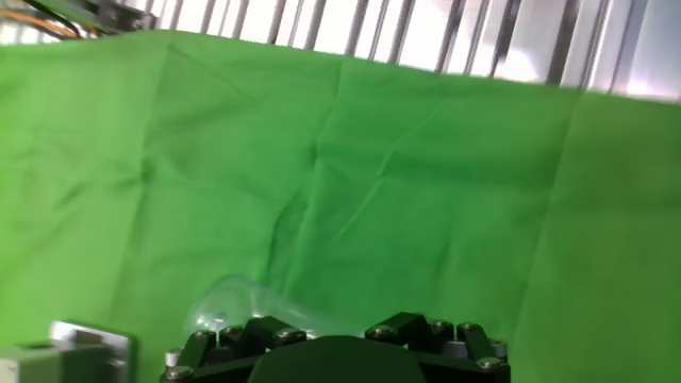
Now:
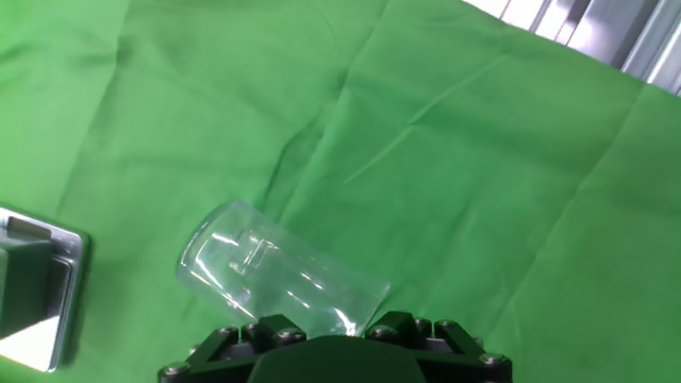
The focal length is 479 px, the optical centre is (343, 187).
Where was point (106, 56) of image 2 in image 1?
[134, 178]
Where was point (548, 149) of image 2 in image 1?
[507, 171]
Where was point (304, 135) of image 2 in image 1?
[292, 208]
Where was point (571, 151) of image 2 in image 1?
[529, 168]
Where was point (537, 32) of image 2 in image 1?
[472, 72]
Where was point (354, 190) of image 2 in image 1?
[342, 249]
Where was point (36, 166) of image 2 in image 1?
[91, 282]
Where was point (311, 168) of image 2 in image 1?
[302, 236]
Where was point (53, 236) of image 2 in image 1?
[104, 340]
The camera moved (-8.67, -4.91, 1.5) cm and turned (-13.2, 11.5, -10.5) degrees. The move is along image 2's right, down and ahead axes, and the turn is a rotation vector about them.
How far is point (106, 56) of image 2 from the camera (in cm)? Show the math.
Same point in image 1: (134, 178)
Lens distortion: small
Without the rotation = (134, 178) rotated by (13.2, -11.5, 10.5) degrees = (11, 2)
Disparity in x = 11 - 106 = -95 px
Pixels from centre = 11 - 343 = -332 px
Depth = (focal length * move right - pixels from centre * move ahead) / disparity = (479 * (-8.67) - (-332) * 1.5) / (-95) = (-4152.93 - (-498)) / (-95) = -3654.93 / (-95) = 38.5 cm
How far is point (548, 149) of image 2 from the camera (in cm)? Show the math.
Same point in image 1: (507, 171)
Lens distortion: small
Without the rotation = (507, 171) rotated by (13.2, -11.5, 10.5) degrees = (419, 83)
Disparity in x = 419 - 548 = -129 px
Pixels from centre = 419 - 343 = 76 px
Depth = (focal length * move right - pixels from centre * move ahead) / disparity = (479 * (-8.67) - 76 * 1.5) / (-129) = (-4152.93 - 114) / (-129) = -4266.93 / (-129) = 33.1 cm
